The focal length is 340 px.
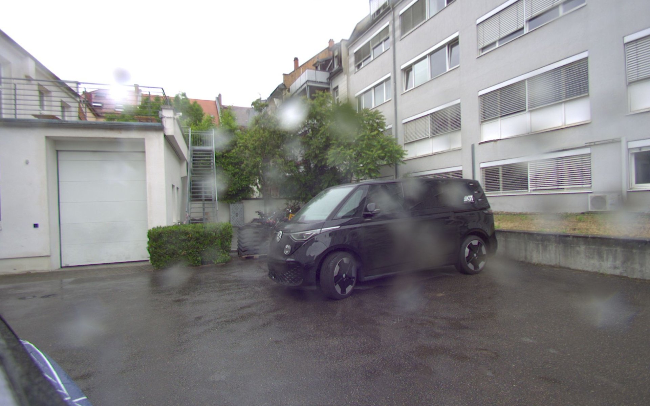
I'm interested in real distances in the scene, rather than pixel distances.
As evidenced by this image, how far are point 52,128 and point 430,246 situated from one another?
1018 centimetres

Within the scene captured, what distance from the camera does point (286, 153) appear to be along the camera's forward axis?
57.2ft

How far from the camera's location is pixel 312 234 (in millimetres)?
5217

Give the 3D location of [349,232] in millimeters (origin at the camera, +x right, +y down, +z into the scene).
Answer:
(468, 471, 5348)

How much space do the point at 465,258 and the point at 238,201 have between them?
17340 mm

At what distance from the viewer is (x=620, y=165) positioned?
33.7 ft

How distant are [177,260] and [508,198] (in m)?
12.4

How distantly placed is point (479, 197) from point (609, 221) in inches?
163

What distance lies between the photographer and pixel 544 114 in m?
12.4

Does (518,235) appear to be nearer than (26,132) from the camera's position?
Yes

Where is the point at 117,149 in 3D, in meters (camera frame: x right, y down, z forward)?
(-6.14, -1.54, 10.25)

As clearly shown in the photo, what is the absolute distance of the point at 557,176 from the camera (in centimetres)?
1199

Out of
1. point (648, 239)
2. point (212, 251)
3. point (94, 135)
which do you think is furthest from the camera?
point (94, 135)

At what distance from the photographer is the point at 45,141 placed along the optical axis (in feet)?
30.3

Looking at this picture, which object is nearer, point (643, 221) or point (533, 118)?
point (643, 221)

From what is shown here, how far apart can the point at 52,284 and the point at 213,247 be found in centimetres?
479

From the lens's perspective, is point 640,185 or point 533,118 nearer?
point 640,185

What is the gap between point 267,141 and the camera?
17430 millimetres

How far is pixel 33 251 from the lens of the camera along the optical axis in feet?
29.7

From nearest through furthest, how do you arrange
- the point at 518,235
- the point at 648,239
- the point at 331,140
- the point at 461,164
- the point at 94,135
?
the point at 648,239 → the point at 518,235 → the point at 94,135 → the point at 461,164 → the point at 331,140

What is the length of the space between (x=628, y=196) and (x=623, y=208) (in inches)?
18.1

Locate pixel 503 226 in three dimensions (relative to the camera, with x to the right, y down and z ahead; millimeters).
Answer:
(4310, 570, 7939)

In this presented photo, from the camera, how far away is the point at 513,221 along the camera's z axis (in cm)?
991
